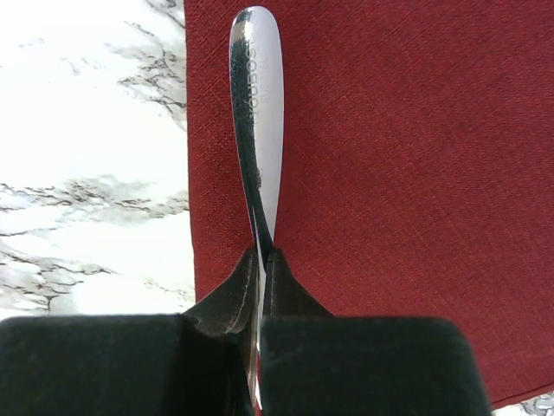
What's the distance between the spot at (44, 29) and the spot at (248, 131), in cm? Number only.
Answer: 8.1
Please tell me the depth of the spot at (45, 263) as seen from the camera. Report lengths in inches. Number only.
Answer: 6.8
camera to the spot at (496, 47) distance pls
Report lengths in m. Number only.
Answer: 0.118
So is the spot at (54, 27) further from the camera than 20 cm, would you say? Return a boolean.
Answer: false
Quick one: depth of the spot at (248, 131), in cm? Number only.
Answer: 10.5
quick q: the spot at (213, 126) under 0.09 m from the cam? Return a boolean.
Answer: false
